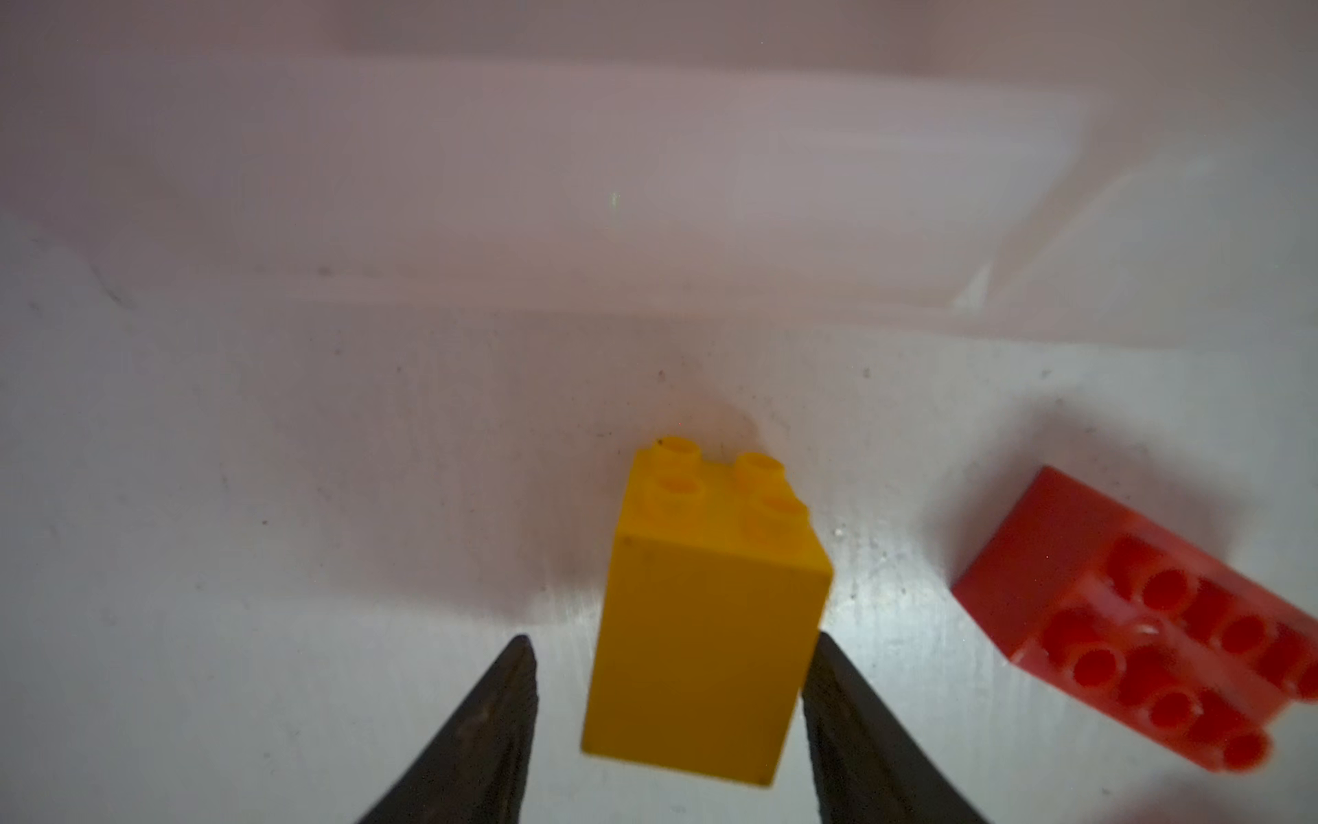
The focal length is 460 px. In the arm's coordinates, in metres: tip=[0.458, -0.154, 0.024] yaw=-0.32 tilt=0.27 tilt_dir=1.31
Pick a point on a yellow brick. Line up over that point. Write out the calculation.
Yellow brick: pixel (721, 570)
Going straight down, the gripper lands at: (661, 666)
Error right in the picture ≈ 0.009 m
Error up in the picture ≈ 0.034 m
Picture right, in the arm's axes = (cos(yaw), sin(yaw)) = (cos(-0.32), sin(-0.32)) = (0.949, -0.315)
Picture up, in the arm's axes = (-sin(yaw), cos(yaw)) = (0.315, 0.949)
Move = error right × picture right + error up × picture up = 0.009 × (0.949, -0.315) + 0.034 × (0.315, 0.949) = (0.019, 0.029) m
Goal = tip + move = (0.458, -0.154) + (0.019, 0.029) = (0.477, -0.125) m
Length of the move = √(0.019² + 0.029²) = 0.035 m
Lined up before the move (within 0.02 m)? 0.035 ≥ 0.02, so no
